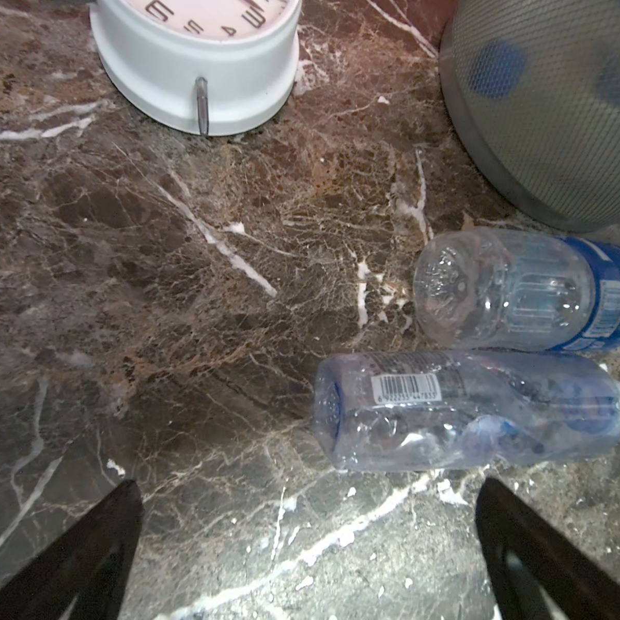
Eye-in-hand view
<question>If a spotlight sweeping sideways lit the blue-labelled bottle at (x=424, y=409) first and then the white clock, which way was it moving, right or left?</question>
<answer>left</answer>
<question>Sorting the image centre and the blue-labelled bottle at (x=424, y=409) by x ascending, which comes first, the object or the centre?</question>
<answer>the centre</answer>
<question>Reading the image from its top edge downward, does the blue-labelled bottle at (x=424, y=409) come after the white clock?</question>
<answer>yes</answer>
